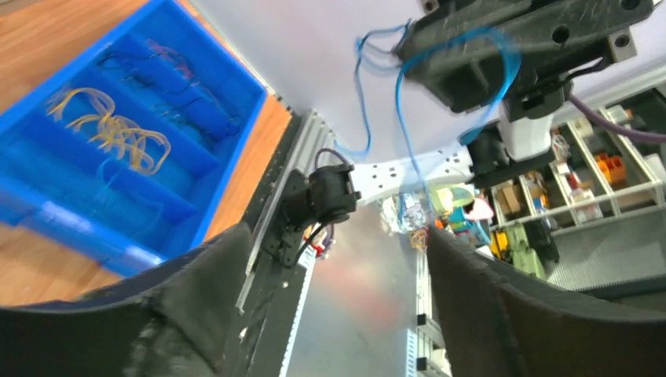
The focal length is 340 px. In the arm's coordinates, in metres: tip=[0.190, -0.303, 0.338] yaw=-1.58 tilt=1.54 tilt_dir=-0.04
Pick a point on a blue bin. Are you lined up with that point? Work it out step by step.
Blue bin: at (128, 215)
Going straight down, the gripper lands at: (81, 341)
Gap right in the picture ≈ -0.009 m (measured in the arm's xy plane; from this camera angle, the point appears right of the landing spot)
Gap up in the picture ≈ 0.137 m
Picture right, in the arm's axes = (cos(yaw), sin(yaw)) = (cos(-1.58), sin(-1.58)) = (-0.009, -1.000)
Picture up, in the arm's axes = (-sin(yaw), cos(yaw)) = (1.000, -0.009)
Move = gap right · picture right + gap up · picture up = -0.009 · (-0.009, -1.000) + 0.137 · (1.000, -0.009) = (0.137, 0.008) m
New position = tip + move = (0.190, -0.303) + (0.137, 0.008) = (0.327, -0.295) m
Length of the move = √(0.137² + 0.008²) = 0.137 m
Lined up (within 0.02 m)? 0.137 ≥ 0.02, so no
